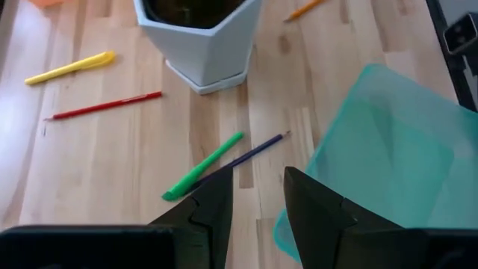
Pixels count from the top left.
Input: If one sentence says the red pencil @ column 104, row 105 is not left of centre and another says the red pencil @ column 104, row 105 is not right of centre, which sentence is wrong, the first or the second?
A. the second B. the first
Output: B
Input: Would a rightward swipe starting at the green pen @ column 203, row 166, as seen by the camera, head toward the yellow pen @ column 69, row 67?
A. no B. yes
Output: A
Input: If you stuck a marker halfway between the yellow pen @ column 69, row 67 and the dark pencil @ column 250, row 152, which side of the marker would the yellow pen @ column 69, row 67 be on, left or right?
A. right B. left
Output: B
